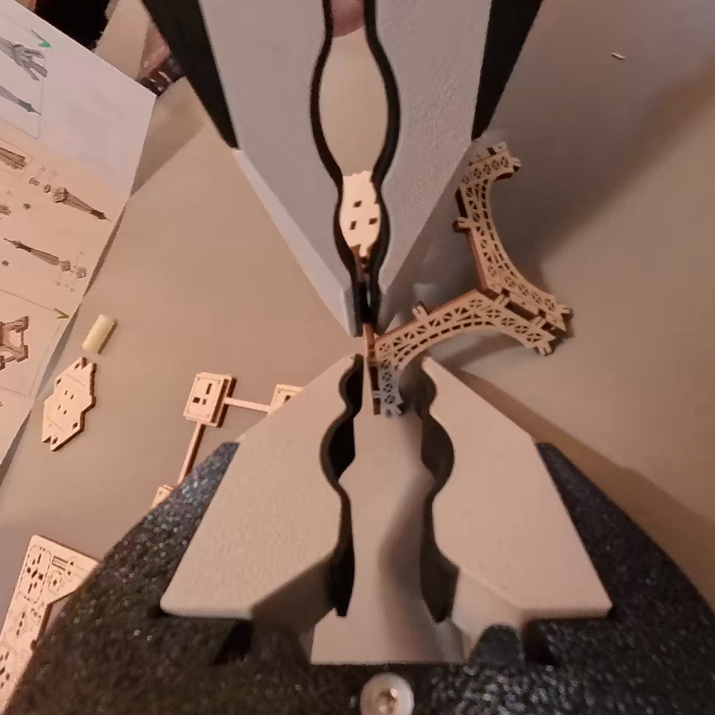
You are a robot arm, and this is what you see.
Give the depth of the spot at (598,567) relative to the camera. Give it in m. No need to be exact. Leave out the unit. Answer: 0.06
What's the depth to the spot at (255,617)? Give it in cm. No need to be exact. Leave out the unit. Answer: 6
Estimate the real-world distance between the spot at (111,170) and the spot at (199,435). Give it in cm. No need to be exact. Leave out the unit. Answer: 24
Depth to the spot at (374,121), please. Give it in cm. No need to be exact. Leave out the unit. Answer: 22
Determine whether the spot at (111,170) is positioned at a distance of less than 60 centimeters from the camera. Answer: Yes
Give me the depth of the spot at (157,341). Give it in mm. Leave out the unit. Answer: 268
